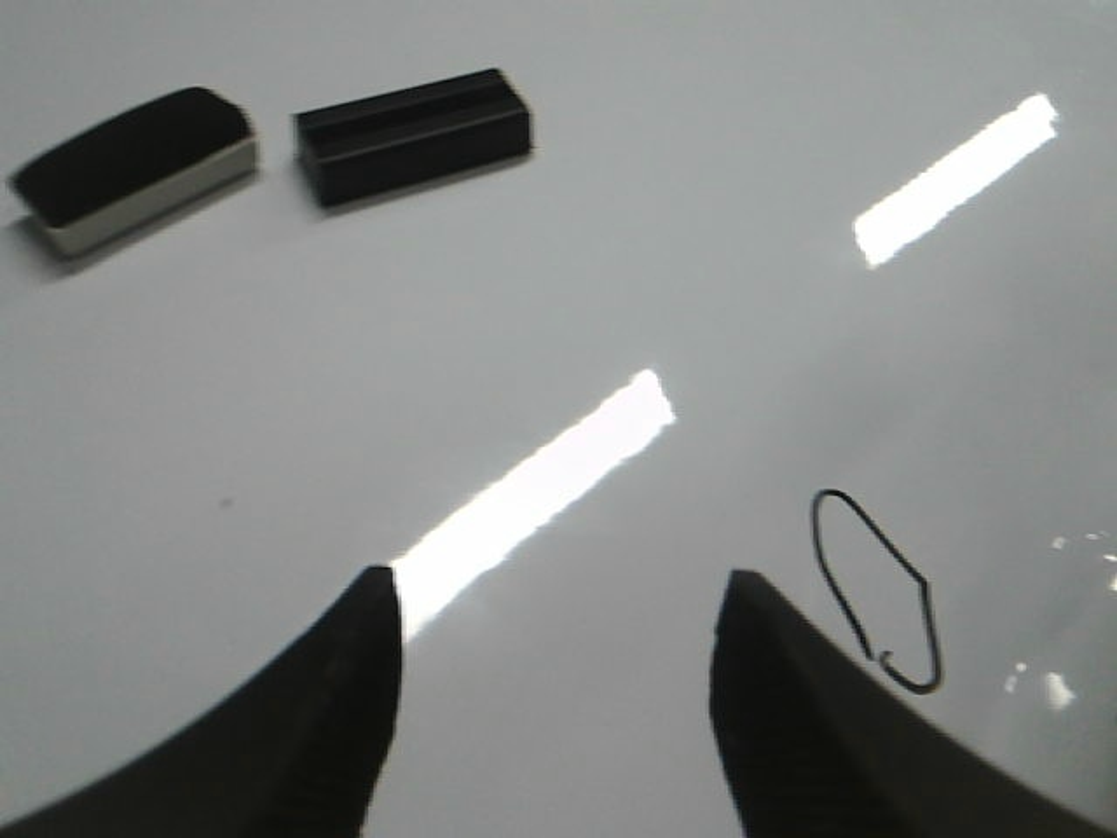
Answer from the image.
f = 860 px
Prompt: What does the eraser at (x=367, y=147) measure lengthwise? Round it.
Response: Around 13 cm.

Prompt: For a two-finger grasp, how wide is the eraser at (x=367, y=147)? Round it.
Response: Around 5 cm.

